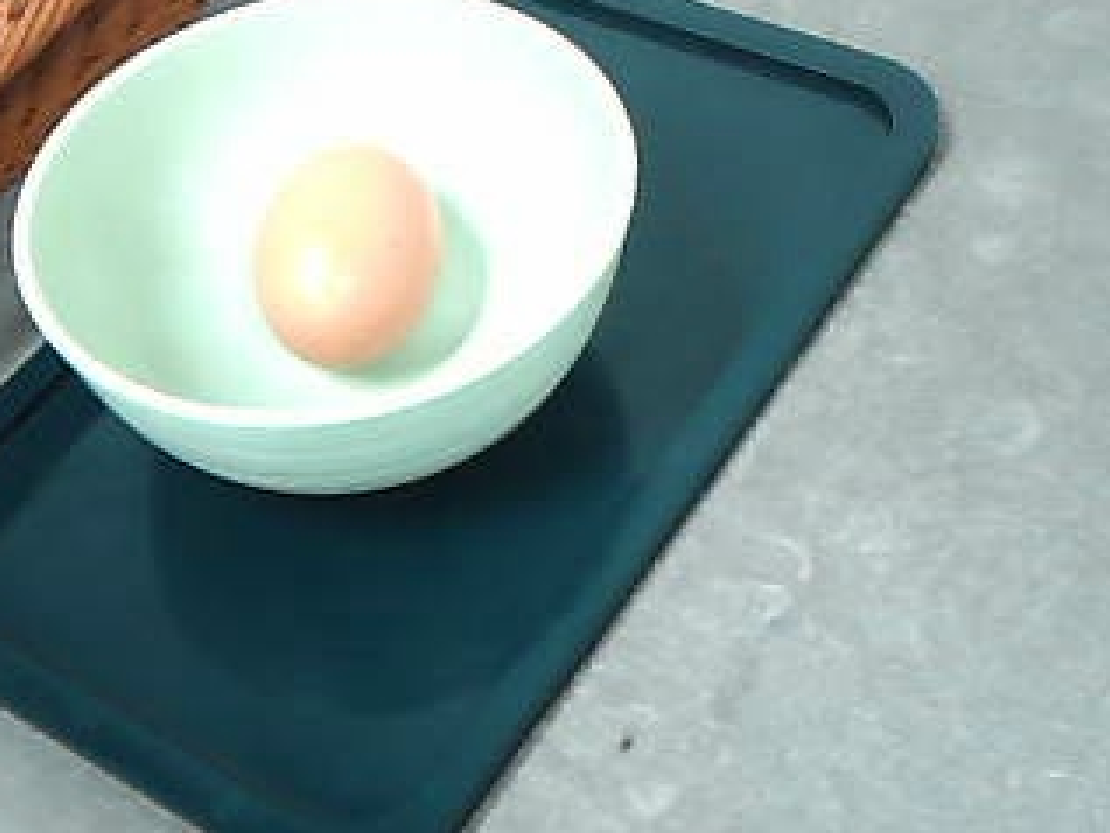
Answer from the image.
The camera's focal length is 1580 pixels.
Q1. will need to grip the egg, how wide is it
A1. 43 mm

